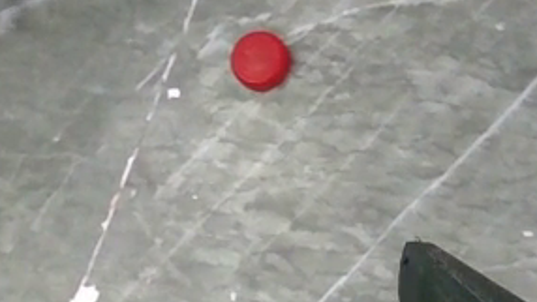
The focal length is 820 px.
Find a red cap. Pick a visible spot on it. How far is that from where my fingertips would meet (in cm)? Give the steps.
Where the fingertips would meet: pixel (172, 256), depth: about 14.9 cm
Red cap: pixel (258, 59), depth: about 44.2 cm
Forward = object depth - fingertip depth = 44.2 - 14.9 = 29.3 cm
Right of the fingertips: about 3.5 cm
Down from the fingertips: about -7.0 cm
Distance = sqrt(forward^2 + right^2 + down^2) = sqrt(29.3^2 + 3.5^2 + (-7.0)^2) = 30.3 cm
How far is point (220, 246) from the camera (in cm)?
44.7
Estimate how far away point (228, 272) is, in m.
0.444
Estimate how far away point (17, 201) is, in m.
0.484
